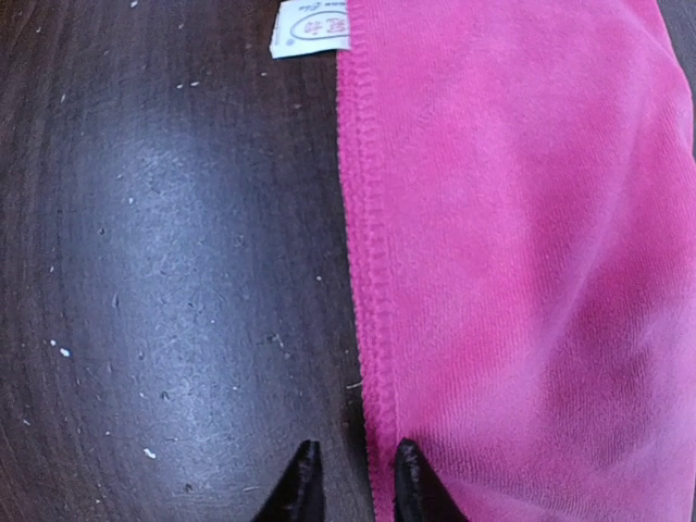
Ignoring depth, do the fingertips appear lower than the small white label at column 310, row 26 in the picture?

Yes.

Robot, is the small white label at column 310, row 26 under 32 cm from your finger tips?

Yes.

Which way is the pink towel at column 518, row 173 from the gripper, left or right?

Right.

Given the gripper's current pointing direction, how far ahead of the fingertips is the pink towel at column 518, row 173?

40 mm.

